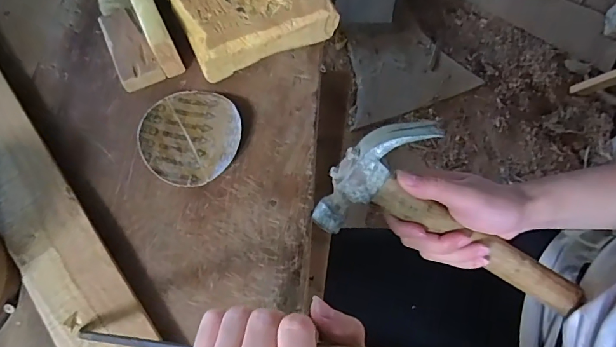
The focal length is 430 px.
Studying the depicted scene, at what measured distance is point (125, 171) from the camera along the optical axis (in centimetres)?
37.3

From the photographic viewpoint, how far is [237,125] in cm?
37.7

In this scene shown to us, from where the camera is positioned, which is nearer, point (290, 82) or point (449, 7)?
point (290, 82)

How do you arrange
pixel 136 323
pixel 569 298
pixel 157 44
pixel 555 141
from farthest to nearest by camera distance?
pixel 555 141
pixel 569 298
pixel 157 44
pixel 136 323

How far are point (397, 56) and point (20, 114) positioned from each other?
1.059m

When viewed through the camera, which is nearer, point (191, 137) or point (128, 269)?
point (128, 269)

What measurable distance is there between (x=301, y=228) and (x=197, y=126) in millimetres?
135

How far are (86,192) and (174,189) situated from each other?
0.243 feet

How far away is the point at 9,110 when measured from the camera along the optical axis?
14.94 inches

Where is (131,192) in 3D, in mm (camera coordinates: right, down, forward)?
(-151, 17, 366)

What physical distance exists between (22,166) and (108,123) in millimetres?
77

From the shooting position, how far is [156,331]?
1.049ft

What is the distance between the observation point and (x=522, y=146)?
1175 millimetres

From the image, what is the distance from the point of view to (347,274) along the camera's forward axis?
53.4 cm

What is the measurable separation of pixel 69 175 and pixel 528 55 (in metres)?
1.305

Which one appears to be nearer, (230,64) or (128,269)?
(128,269)

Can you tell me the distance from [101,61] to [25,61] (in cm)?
7.5

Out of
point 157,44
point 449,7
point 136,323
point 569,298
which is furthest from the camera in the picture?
point 449,7

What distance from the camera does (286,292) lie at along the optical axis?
1.112 feet

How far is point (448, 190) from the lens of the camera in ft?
1.110

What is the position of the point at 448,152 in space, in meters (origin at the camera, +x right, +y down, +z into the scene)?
(0.392, -0.058, 1.188)

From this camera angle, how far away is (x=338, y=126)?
496 mm

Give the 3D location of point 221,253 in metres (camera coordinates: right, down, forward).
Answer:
(-0.071, 0.066, 0.349)
